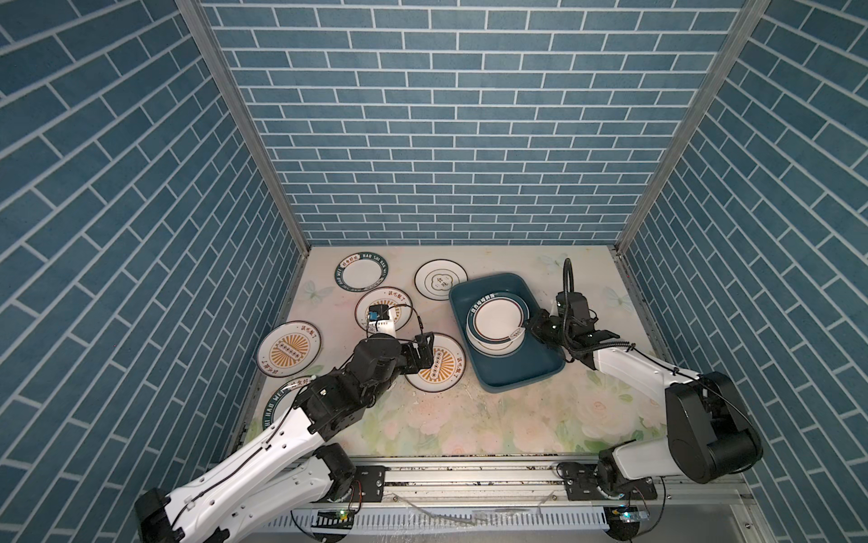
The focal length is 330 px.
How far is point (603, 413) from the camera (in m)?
0.869
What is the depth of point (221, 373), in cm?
83.2
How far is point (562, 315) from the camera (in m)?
0.736
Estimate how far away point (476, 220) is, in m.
1.203
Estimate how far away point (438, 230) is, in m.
1.250
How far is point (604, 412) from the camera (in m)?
0.871
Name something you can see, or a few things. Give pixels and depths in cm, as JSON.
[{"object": "white clover plate", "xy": [434, 279], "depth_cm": 114.2}, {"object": "green rim plate", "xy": [359, 271], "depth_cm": 116.7}]
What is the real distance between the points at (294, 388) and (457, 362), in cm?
44.3
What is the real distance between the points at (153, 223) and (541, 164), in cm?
96.5
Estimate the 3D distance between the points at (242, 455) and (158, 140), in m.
0.623
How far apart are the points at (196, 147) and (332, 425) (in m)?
0.701
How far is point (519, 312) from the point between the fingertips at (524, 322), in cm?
4.7
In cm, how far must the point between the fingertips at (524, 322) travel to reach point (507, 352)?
9.9
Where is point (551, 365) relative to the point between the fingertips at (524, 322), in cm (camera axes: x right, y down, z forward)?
7.8, 12.0, 0.9
